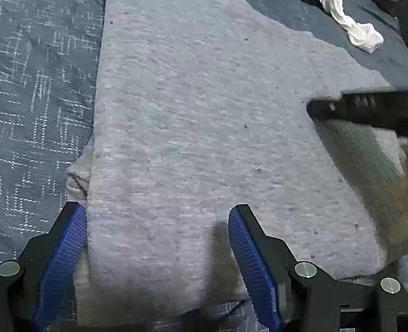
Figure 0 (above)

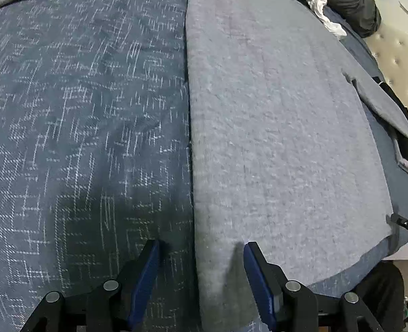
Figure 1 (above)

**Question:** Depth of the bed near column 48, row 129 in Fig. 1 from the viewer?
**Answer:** 0.107 metres

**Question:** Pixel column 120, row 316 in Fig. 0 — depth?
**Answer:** 0.119 metres

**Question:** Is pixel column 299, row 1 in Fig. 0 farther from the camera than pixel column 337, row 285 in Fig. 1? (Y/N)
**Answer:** Y

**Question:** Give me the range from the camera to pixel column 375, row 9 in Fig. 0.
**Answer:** 0.872 metres

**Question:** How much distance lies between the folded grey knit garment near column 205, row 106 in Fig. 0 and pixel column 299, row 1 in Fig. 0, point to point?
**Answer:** 0.468 metres

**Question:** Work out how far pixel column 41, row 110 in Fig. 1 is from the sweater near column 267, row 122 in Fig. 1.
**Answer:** 0.188 metres

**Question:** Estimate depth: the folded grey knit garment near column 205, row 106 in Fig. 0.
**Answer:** 0.192 metres

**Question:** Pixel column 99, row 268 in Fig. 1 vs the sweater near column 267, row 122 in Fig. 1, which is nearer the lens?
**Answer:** pixel column 99, row 268 in Fig. 1

